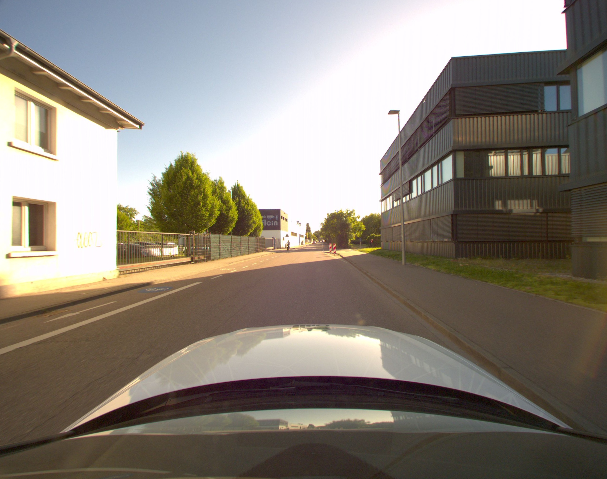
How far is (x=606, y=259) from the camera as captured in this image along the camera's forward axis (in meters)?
5.92

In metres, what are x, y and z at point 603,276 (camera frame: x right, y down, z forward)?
(7.75, 0.99, 5.96)

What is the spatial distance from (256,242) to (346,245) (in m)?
21.8

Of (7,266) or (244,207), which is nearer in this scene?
(7,266)

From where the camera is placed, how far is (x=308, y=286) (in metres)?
7.78

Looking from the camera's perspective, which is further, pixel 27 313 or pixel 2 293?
pixel 2 293

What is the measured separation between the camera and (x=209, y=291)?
23.6ft

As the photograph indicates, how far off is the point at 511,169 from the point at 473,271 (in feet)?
35.5

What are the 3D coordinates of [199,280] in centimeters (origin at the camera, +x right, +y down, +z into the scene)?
(-455, 177, 958)

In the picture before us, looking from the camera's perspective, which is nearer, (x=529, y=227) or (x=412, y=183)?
(x=529, y=227)

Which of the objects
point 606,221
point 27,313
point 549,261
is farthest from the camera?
point 549,261

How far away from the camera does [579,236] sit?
6564 millimetres

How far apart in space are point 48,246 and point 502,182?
65.9ft

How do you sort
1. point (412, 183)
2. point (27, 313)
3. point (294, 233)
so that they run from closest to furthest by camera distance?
1. point (27, 313)
2. point (412, 183)
3. point (294, 233)

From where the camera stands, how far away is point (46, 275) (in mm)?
7014

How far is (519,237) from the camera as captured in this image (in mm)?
12369

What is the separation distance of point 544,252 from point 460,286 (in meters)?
9.98

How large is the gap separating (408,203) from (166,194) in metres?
18.6

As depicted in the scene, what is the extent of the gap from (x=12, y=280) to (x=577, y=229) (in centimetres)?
1587

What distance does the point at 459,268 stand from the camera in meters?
9.43

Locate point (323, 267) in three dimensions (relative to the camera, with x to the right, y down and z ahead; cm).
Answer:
(90, 170, 1328)

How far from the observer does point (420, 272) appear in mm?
9657

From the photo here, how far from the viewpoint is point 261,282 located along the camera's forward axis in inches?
340
